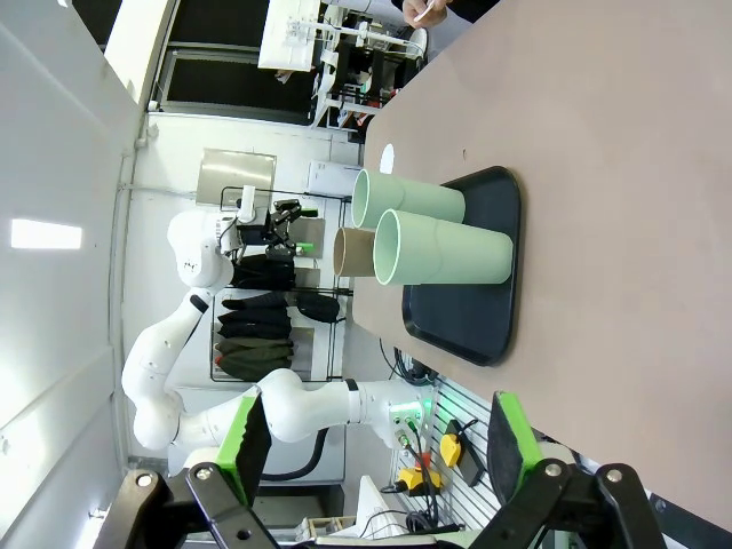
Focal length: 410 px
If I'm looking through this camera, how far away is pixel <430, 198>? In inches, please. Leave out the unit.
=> 23.6
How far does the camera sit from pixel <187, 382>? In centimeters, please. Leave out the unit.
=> 399.3
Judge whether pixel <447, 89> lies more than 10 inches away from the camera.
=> Yes.
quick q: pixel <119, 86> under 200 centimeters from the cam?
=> No.
